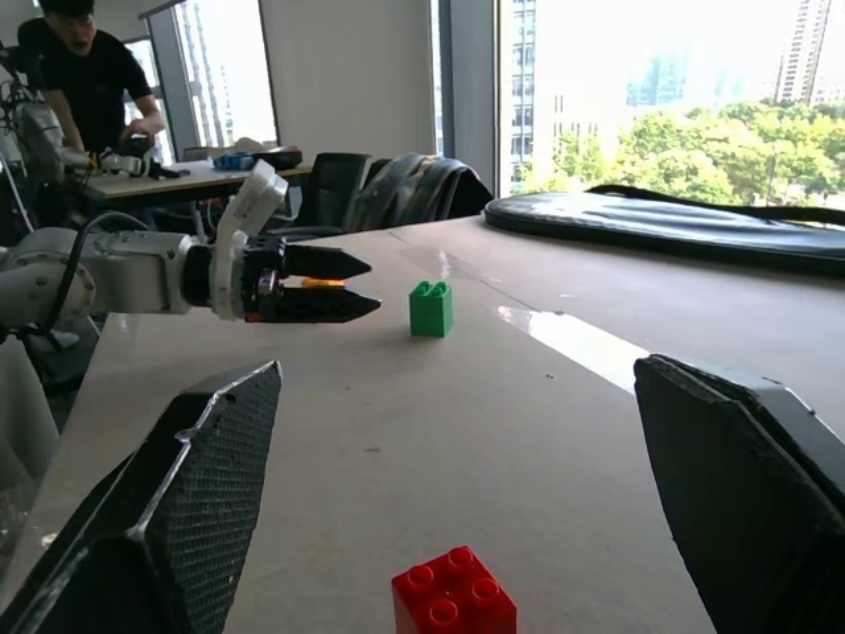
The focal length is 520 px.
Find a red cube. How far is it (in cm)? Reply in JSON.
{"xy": [453, 598], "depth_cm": 16.6}
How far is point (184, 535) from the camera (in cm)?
6.3
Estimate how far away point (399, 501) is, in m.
0.269
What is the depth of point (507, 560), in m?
0.228
